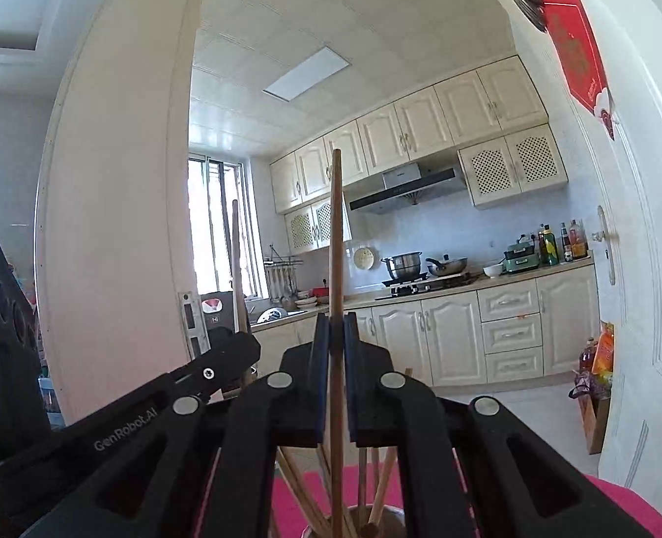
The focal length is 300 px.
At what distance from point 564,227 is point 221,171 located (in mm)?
2949

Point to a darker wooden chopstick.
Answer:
(335, 237)

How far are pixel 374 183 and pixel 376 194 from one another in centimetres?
23.0

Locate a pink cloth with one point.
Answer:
[650,517]

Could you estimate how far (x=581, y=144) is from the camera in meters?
0.659

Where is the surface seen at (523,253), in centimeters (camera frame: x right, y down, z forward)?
(129.6, -8.0, 176.0)

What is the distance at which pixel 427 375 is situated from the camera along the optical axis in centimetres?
207.7

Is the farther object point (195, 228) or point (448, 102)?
point (195, 228)

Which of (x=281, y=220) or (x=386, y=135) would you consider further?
(x=281, y=220)

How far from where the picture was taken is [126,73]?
0.399m

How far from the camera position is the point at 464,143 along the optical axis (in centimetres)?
193.9

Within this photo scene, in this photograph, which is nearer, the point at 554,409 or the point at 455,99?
the point at 554,409

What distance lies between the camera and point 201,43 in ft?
4.065

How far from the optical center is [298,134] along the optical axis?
2.624 metres

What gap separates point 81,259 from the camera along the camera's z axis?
0.342m

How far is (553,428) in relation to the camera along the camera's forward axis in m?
1.095

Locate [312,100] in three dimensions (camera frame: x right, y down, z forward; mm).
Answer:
(-146, -1296, 2092)

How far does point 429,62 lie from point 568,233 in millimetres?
1538

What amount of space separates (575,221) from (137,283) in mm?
2191
